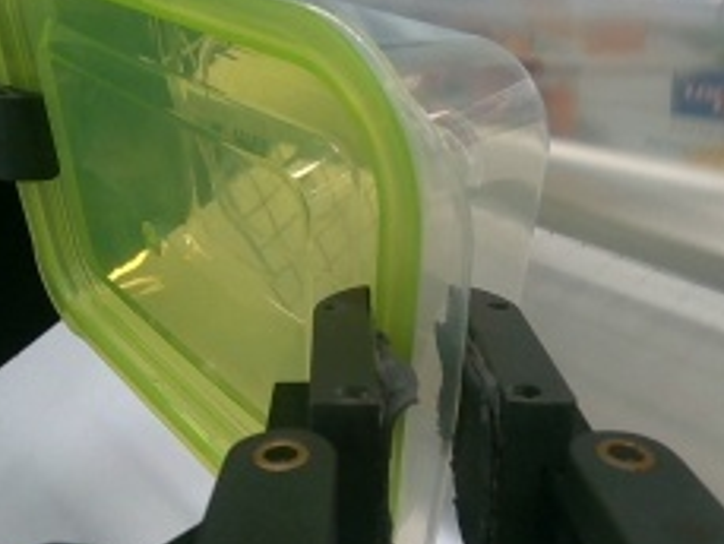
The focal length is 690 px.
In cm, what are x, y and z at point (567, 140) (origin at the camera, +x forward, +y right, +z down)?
(22.1, 6.5, -4.1)

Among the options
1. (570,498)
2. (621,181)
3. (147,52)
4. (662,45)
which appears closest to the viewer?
(570,498)

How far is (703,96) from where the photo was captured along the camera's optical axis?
7.15 inches

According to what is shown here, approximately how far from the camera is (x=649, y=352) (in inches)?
15.14

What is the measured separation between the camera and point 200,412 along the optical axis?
7.94 inches

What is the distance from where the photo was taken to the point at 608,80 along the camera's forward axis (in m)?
0.20

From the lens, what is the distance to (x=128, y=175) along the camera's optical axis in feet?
0.60

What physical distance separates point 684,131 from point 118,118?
0.15 m

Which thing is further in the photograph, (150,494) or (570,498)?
(150,494)

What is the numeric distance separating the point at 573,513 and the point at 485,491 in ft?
0.04

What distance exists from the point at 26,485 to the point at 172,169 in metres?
0.39

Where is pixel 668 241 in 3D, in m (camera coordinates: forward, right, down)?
(0.191, 0.084, -0.008)

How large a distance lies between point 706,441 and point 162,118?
12.01 inches

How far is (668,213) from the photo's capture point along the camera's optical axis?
0.644ft

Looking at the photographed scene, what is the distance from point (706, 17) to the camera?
0.17 metres

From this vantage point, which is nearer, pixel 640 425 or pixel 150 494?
pixel 640 425

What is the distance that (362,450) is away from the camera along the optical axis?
71mm

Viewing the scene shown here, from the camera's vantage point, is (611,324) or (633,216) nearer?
(633,216)

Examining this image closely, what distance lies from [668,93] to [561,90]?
0.03 meters

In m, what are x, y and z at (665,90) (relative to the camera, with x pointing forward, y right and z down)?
(0.186, 0.081, -0.048)

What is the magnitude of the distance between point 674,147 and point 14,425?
495mm

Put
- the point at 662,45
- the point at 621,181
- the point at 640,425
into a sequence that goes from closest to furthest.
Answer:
the point at 662,45
the point at 621,181
the point at 640,425

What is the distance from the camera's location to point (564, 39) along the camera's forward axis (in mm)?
193
